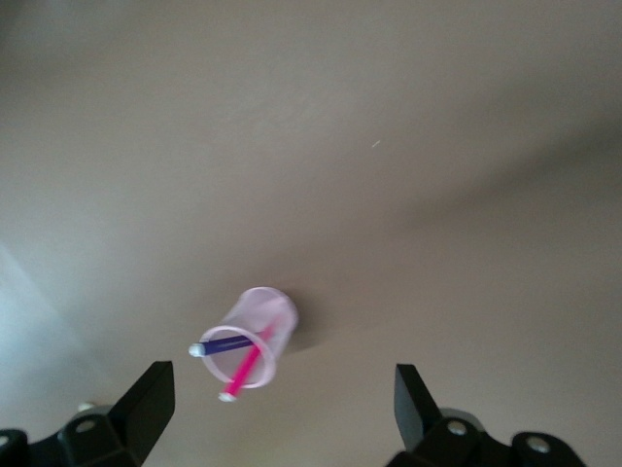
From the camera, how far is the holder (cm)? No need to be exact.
41 cm
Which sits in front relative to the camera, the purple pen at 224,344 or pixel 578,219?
Pixel 578,219
